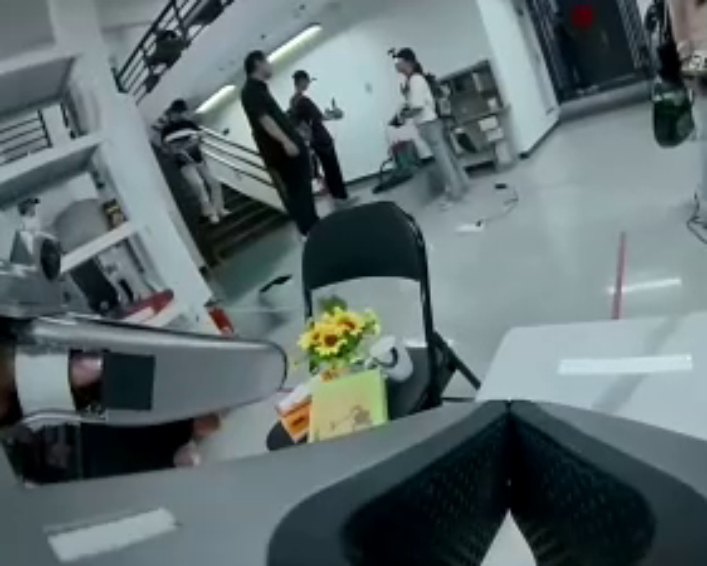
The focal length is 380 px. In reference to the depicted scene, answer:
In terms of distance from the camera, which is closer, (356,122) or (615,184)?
(615,184)

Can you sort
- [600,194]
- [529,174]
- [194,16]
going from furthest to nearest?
[194,16], [529,174], [600,194]

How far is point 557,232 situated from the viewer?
2.047 meters

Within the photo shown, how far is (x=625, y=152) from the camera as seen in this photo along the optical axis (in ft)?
8.749

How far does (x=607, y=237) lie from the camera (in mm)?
1706

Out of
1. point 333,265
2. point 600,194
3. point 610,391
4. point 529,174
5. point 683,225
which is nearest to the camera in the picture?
point 610,391

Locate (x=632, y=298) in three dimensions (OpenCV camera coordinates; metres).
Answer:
(1.080, 0.104, 1.243)

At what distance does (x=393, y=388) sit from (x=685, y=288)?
1179mm

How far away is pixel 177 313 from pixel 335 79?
169.72 inches

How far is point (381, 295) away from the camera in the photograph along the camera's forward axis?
8.342 feet

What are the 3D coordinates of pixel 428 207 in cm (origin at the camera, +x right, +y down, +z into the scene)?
(74.8, -76.8, 385.3)

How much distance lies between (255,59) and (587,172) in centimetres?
295.2

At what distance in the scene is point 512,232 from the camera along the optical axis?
2377 millimetres

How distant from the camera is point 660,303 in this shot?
112.2 cm

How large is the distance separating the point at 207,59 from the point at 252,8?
124.3 centimetres

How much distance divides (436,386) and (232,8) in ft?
16.919

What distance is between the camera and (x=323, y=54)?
16.305 ft

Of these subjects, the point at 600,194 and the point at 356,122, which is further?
the point at 356,122

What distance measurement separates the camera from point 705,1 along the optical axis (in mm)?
815

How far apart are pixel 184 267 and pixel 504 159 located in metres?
3.428

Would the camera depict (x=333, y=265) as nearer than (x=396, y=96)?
Yes

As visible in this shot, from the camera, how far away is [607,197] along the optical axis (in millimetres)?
2095

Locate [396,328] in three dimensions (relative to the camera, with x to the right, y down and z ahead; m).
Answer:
(0.221, 0.245, 2.097)
